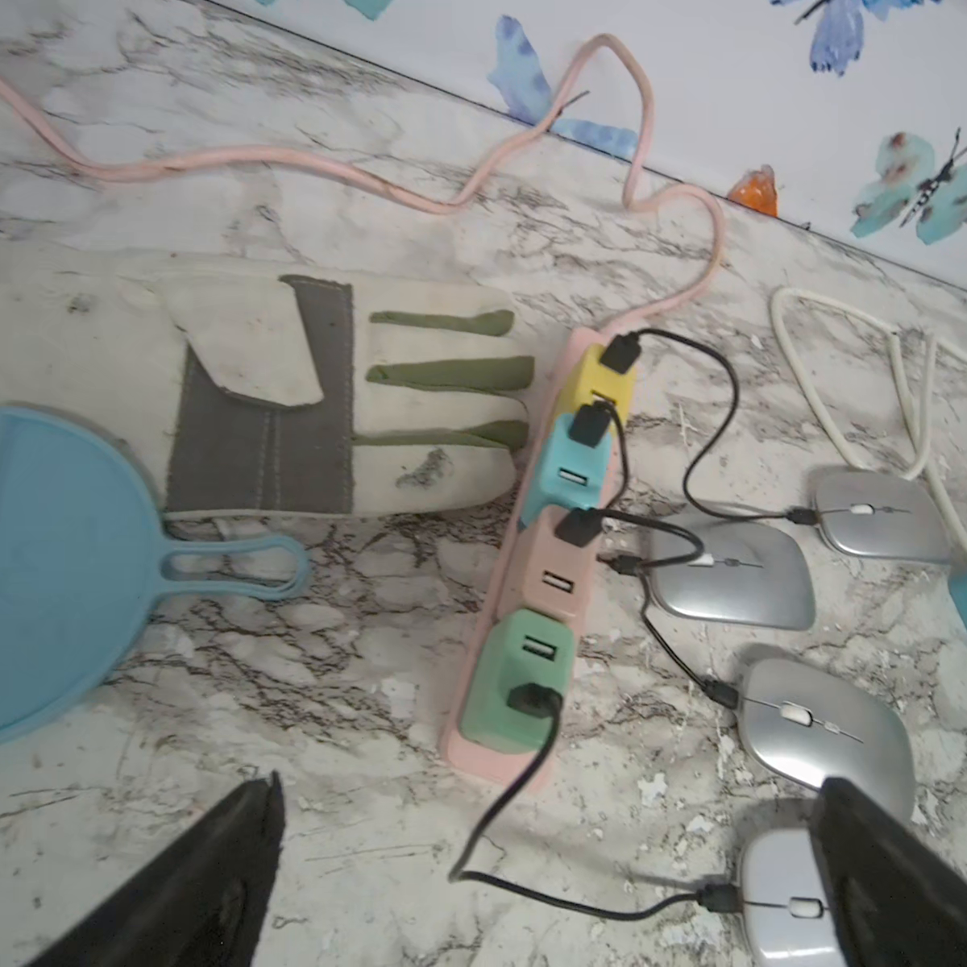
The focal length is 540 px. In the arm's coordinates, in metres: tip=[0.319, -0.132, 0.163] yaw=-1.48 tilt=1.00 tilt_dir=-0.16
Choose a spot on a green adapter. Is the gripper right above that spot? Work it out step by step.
Green adapter: pixel (521, 670)
Where the gripper would land: (403, 797)
Error right in the image ~ 0.024 m
Error up in the image ~ 0.036 m
Image right, in the arm's axes = (cos(yaw), sin(yaw)) = (cos(-1.48), sin(-1.48)) = (0.091, -0.996)
Image up, in the arm's axes = (-sin(yaw), cos(yaw)) = (0.996, 0.091)
Move = error right * image right + error up * image up = 0.024 * (0.091, -0.996) + 0.036 * (0.996, 0.091) = (0.038, -0.021) m
New position = tip + move = (0.319, -0.132) + (0.038, -0.021) = (0.357, -0.153) m
Length of the move = sqrt(0.038**2 + (-0.021)**2) = 0.043 m
Lined up (within 0.02 m)? 0.043 >= 0.02, so no
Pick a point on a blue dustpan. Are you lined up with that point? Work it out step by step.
Blue dustpan: pixel (31, 587)
Where the gripper would land: (403, 797)
Error right in the image ~ -0.144 m
Error up in the image ~ 0.065 m
Image right, in the arm's axes = (cos(yaw), sin(yaw)) = (cos(-1.48), sin(-1.48)) = (0.091, -0.996)
Image up, in the arm's axes = (-sin(yaw), cos(yaw)) = (0.996, 0.091)
Move = error right * image right + error up * image up = -0.144 * (0.091, -0.996) + 0.065 * (0.996, 0.091) = (0.052, 0.149) m
New position = tip + move = (0.319, -0.132) + (0.052, 0.149) = (0.371, 0.017) m
Length of the move = sqrt(0.052**2 + 0.149**2) = 0.158 m
Lined up (within 0.02 m)? 0.158 >= 0.02, so no
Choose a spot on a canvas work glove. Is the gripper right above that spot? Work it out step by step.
Canvas work glove: pixel (342, 393)
Where the gripper would land: (403, 797)
Error right in the image ~ -0.051 m
Error up in the image ~ 0.170 m
Image right, in the arm's axes = (cos(yaw), sin(yaw)) = (cos(-1.48), sin(-1.48)) = (0.091, -0.996)
Image up, in the arm's axes = (-sin(yaw), cos(yaw)) = (0.996, 0.091)
Move = error right * image right + error up * image up = -0.051 * (0.091, -0.996) + 0.170 * (0.996, 0.091) = (0.165, 0.066) m
New position = tip + move = (0.319, -0.132) + (0.165, 0.066) = (0.484, -0.066) m
Length of the move = sqrt(0.165**2 + 0.066**2) = 0.178 m
Lined up (within 0.02 m)? 0.178 >= 0.02, so no
